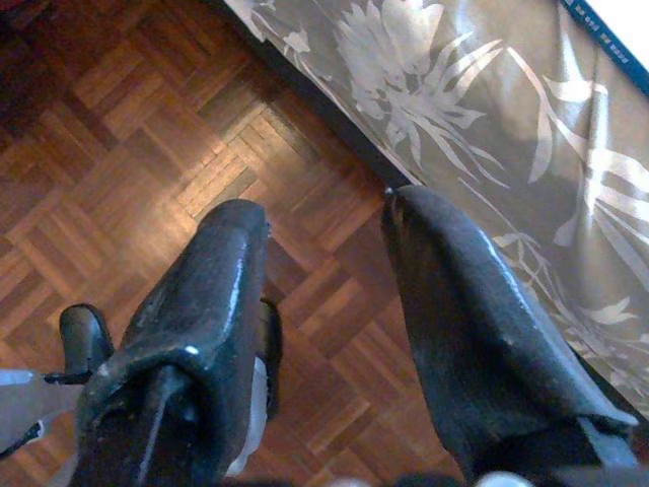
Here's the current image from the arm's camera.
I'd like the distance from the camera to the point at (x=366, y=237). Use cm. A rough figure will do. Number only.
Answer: 68
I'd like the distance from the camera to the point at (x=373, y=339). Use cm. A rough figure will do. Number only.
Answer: 69
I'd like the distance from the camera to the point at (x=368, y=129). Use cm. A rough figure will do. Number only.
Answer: 47
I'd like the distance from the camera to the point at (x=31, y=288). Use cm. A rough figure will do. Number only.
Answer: 69
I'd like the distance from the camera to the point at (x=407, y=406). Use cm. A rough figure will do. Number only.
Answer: 69
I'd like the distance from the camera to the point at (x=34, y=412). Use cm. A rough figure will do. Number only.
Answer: 44
